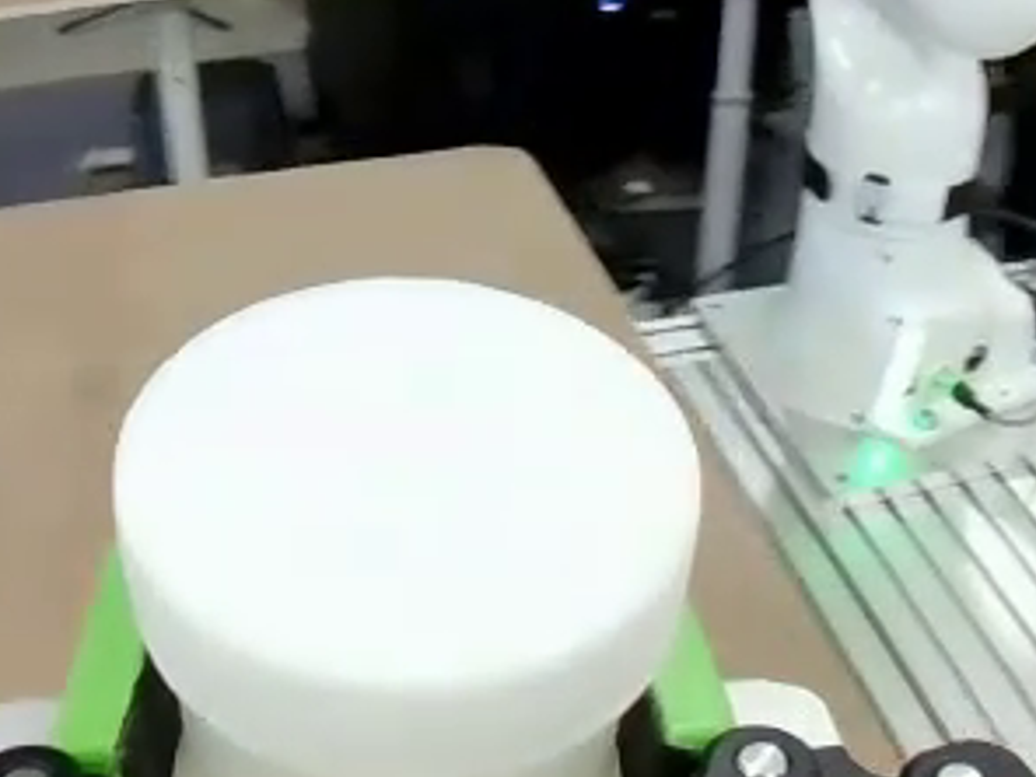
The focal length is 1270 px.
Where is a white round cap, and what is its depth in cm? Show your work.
Pixel: (407, 502)
Edge pixels: (120, 533), (694, 533)
Size in the image = 694 − 120 = 574 px
Actual size ≈ 4.9 cm
Depth = focal length × actual size / size in the image = 1270 × 4.9 / 574 = 10.8 cm
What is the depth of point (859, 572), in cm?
72.5
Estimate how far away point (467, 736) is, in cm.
9.3
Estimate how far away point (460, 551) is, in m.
0.100
